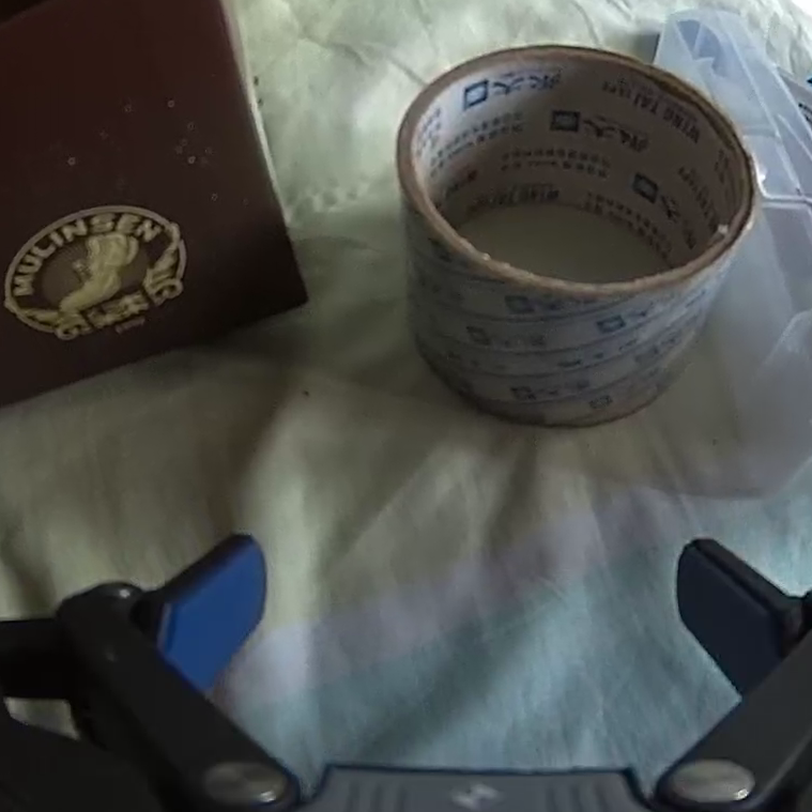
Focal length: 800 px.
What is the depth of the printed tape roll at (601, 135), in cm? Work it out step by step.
Real size: about 9.8 cm
Opposite edges: (566, 47), (596, 422)
Size in the image = sqrt((596 - 566)^2 + (422 - 47)^2) = 376 px
Distance = focal length * real size / size in the image = 800 * 9.8 / 376 = 20.9 cm
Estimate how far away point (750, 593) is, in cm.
11.0
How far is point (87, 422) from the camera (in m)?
0.196
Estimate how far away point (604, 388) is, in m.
0.190
